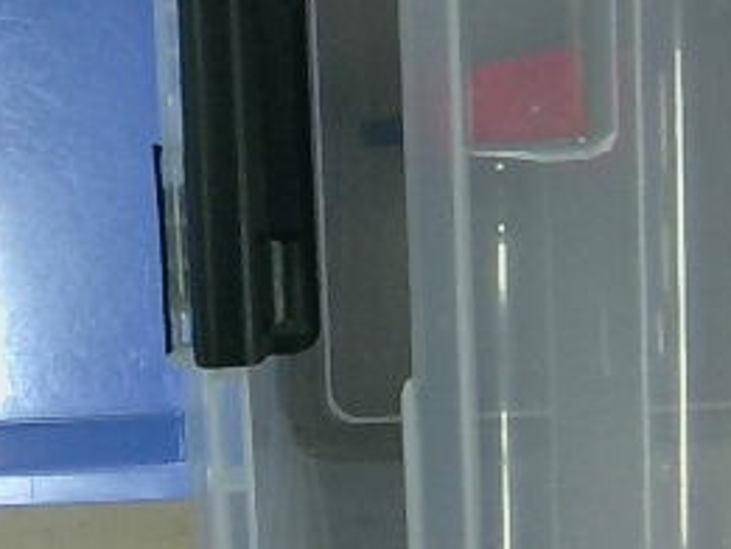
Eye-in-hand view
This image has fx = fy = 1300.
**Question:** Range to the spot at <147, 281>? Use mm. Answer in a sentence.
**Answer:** The depth of the spot at <147, 281> is 489 millimetres.

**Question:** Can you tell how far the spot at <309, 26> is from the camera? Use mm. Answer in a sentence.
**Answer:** The spot at <309, 26> has a depth from the camera of 321 millimetres.

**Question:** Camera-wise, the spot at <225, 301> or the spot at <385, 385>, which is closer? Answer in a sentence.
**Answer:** Out of the spot at <225, 301> and the spot at <385, 385>, closest to the camera is the spot at <225, 301>.

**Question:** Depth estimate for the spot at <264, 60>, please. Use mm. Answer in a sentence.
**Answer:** The z-distance from the camera to the spot at <264, 60> is 316 millimetres.

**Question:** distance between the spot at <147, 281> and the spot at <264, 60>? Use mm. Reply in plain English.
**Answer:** Straight-line distance, the spot at <147, 281> to the spot at <264, 60>: 191 millimetres.

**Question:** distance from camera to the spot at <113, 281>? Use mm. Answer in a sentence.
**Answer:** The distance from the camera to the spot at <113, 281> is 488 millimetres.

